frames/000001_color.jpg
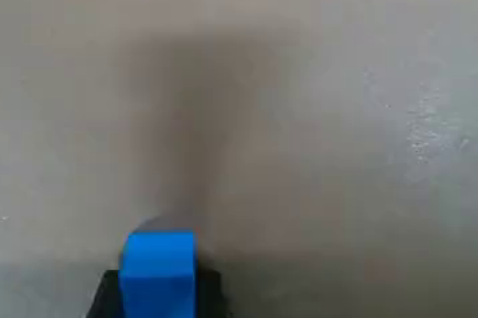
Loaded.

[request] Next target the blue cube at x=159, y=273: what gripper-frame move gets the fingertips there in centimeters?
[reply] left: 0.0 cm, then up: 1.7 cm, then back: 2.3 cm
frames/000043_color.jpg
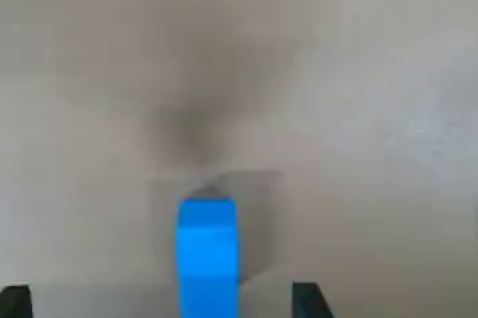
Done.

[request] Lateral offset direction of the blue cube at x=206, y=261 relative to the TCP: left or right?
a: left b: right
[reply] b
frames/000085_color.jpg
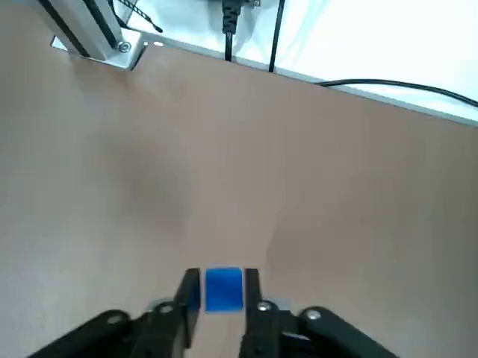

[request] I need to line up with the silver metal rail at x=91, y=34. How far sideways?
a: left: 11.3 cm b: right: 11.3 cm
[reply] a
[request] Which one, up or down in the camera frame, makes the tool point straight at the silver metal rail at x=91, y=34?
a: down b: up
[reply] b
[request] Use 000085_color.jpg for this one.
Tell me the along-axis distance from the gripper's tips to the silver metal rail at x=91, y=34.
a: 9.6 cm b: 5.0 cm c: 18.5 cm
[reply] a
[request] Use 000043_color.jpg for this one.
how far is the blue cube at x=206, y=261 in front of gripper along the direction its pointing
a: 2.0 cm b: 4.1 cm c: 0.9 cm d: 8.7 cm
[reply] c
